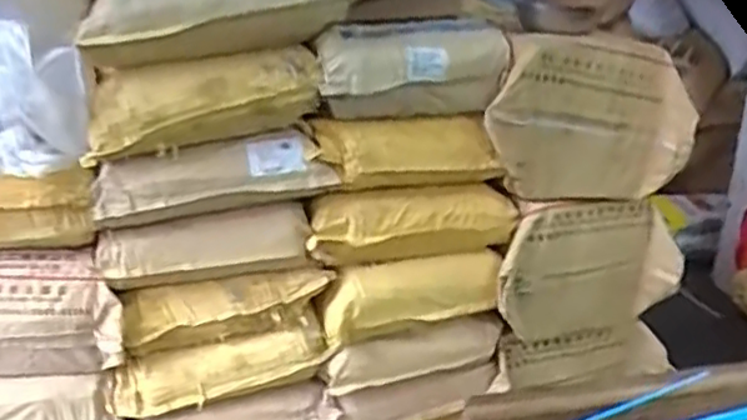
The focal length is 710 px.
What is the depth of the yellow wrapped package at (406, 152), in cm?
143.8
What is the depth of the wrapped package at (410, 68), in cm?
138.8
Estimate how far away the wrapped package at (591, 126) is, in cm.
137.1
